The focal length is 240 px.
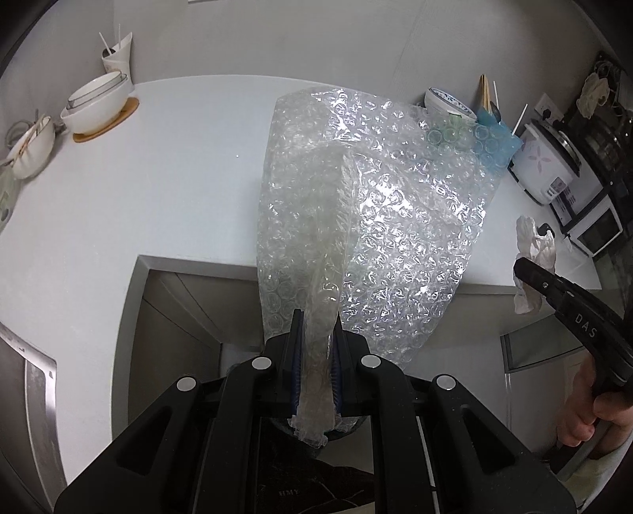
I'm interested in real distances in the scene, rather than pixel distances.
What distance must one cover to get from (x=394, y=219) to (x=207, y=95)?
51.9cm

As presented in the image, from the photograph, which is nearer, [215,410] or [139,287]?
[215,410]

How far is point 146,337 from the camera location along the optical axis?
0.286 metres

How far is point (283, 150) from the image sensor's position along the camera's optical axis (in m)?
0.167

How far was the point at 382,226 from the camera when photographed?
0.498 ft

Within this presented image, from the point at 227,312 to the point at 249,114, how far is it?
1.306ft

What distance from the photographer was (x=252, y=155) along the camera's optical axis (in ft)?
1.096

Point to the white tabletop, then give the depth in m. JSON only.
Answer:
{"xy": [178, 178], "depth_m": 0.289}

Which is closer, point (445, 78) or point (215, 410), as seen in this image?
point (215, 410)

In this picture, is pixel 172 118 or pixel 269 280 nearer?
pixel 269 280

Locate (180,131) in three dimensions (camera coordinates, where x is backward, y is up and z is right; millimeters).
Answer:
(-340, 227, -236)

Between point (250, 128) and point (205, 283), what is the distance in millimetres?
271

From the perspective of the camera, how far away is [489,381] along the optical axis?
1.080m

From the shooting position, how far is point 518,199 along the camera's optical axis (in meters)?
0.494

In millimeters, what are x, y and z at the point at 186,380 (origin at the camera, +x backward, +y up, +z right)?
(-62, -38, -40)

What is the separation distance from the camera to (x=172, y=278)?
32.4 centimetres

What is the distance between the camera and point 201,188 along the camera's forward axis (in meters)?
0.288

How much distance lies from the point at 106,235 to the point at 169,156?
157 mm
